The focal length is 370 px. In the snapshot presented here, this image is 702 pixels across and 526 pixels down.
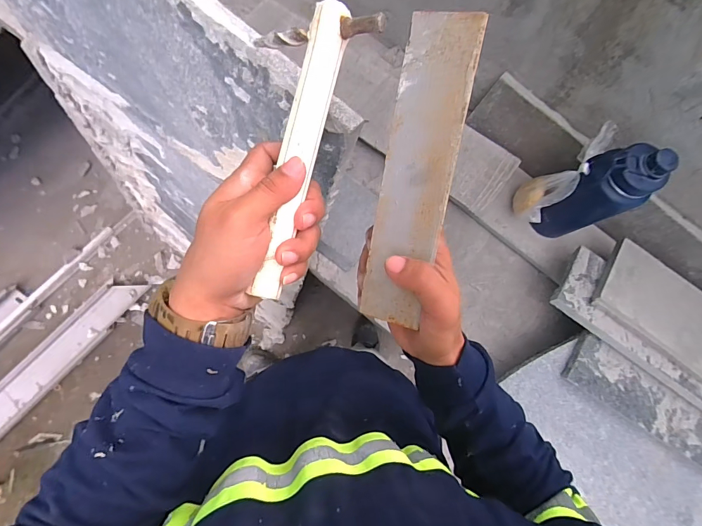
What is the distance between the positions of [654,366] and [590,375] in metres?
0.093

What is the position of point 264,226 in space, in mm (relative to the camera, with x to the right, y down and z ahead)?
(-56, -24, 244)

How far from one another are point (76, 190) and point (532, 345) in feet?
5.119

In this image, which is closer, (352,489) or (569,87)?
(352,489)

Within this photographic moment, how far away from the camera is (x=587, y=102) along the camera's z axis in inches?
21.33

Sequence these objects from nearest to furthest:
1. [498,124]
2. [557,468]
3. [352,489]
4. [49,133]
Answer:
1. [352,489]
2. [557,468]
3. [498,124]
4. [49,133]

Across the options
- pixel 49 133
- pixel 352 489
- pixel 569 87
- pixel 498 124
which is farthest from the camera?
pixel 49 133

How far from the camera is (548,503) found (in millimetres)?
322

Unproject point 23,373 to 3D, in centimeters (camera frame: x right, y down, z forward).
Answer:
(-108.1, 36.5, 128.8)

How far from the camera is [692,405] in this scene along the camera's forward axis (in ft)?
1.851

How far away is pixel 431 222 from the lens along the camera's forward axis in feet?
0.858

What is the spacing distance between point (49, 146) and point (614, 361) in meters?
1.797

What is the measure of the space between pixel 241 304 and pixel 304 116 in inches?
5.48

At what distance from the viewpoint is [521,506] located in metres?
0.329

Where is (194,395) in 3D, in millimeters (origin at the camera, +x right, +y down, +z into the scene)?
(-105, 89, 258)

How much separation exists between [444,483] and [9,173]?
1.765 meters

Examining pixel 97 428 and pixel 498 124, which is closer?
pixel 97 428

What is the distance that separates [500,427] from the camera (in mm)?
321

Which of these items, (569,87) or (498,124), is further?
(498,124)

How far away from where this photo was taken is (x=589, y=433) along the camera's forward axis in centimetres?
58.7

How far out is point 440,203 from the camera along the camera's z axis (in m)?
0.257

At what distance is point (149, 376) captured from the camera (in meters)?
0.250

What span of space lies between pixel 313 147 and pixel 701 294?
0.694 meters
